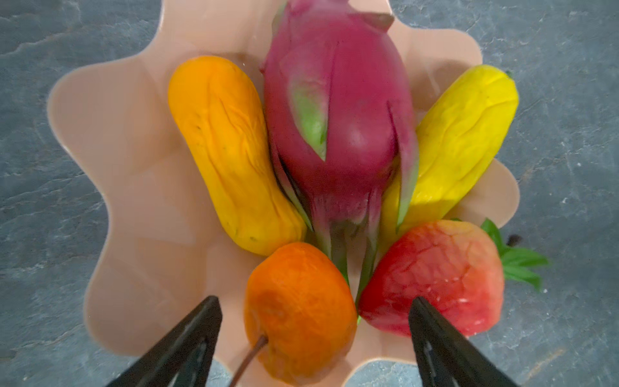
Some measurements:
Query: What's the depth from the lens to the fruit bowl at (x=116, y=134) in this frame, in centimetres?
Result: Around 11.2 centimetres.
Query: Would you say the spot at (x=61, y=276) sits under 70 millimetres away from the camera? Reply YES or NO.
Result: NO.
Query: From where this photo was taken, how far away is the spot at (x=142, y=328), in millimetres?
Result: Around 100 millimetres.
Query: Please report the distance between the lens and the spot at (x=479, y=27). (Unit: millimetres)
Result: Around 236 millimetres.
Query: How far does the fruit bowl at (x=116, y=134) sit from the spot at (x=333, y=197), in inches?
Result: Around 4.7 inches.
